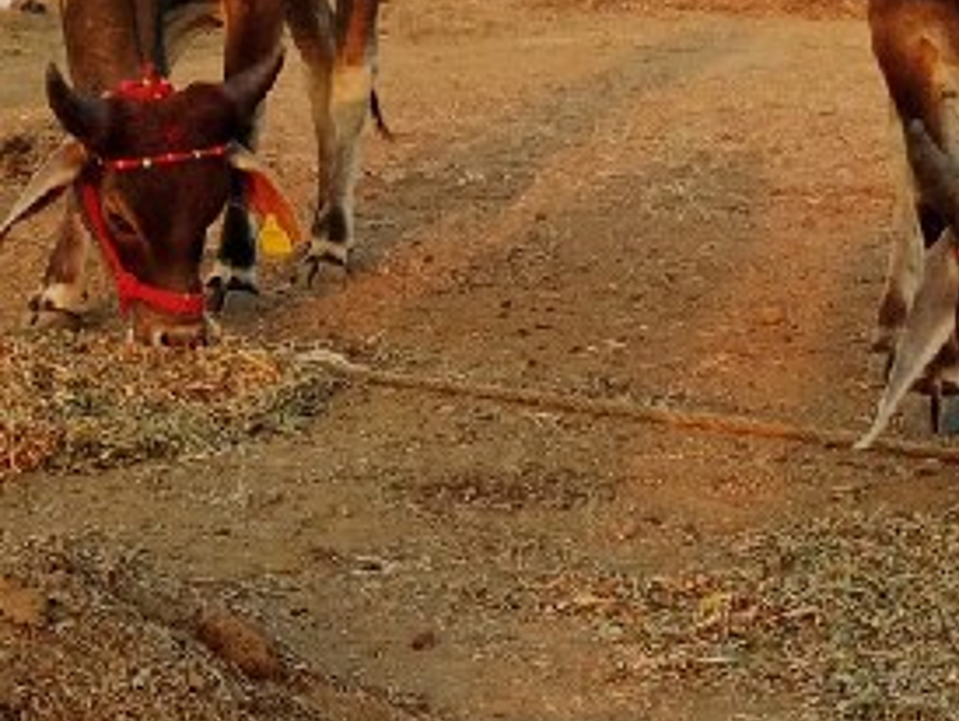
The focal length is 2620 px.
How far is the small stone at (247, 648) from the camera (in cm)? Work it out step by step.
Endpoints: (197, 613), (285, 684)
Actual span ≈ 20.2 cm
Span in pixels = √((285 - 197)² + (684 - 613)²) = 113 px
Distance from the camera = focal length × actual span / span in pixels = 2620 × 20.2 / 113 = 468.4 cm
